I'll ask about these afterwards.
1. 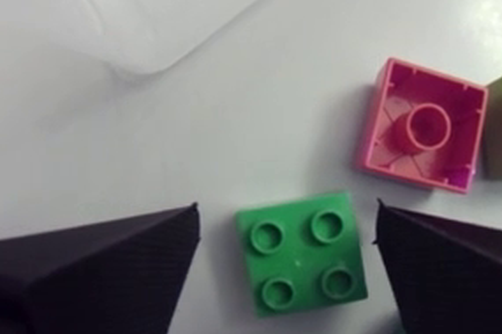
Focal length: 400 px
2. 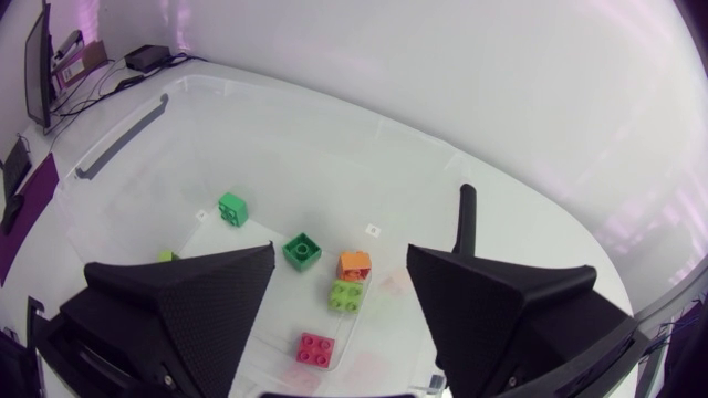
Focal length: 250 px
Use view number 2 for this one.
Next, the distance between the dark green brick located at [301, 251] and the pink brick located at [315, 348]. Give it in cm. It's about 11.2 centimeters.
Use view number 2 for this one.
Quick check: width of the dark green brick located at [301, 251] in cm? 3.6 centimeters wide.
